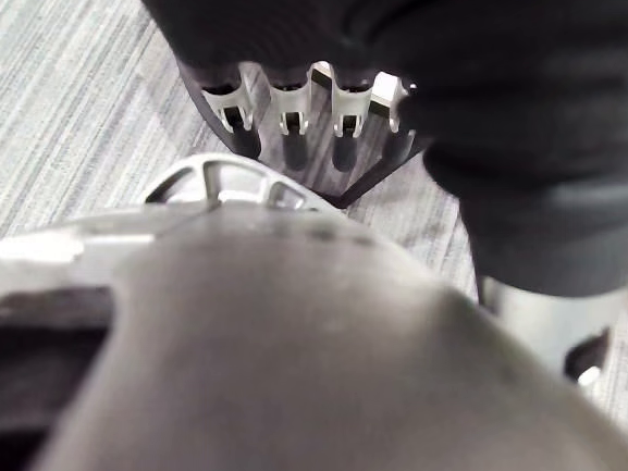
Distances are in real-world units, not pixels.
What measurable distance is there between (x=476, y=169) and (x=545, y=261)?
0.024 m

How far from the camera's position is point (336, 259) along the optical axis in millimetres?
145

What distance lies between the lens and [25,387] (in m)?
0.099

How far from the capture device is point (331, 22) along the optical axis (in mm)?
62

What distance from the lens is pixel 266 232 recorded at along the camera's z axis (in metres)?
0.163

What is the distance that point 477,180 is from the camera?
0.207 feet

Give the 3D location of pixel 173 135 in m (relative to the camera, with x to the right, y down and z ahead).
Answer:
(-0.259, -0.185, 0.631)

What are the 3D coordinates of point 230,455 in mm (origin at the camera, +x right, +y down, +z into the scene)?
(-18, 49, 73)

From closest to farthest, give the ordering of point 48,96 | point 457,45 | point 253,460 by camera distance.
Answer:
point 457,45
point 253,460
point 48,96

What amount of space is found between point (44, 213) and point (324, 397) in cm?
70.8

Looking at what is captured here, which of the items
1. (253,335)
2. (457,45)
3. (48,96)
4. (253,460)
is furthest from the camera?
(48,96)

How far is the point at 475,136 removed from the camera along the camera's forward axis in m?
0.058

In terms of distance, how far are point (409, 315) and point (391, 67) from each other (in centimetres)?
7.5

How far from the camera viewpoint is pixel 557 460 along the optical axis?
2.72 inches

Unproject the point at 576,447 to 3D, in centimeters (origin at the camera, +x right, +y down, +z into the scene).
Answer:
(6.1, 4.9, 7.2)

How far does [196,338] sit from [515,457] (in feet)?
0.295

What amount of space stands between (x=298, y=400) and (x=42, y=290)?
120mm

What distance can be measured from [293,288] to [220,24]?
0.083m

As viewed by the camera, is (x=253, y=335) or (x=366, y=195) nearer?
(x=253, y=335)

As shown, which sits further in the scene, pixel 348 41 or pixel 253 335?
pixel 253 335

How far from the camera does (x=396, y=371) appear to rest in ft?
0.290

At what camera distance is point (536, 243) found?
0.063m

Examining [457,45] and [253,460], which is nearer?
[457,45]
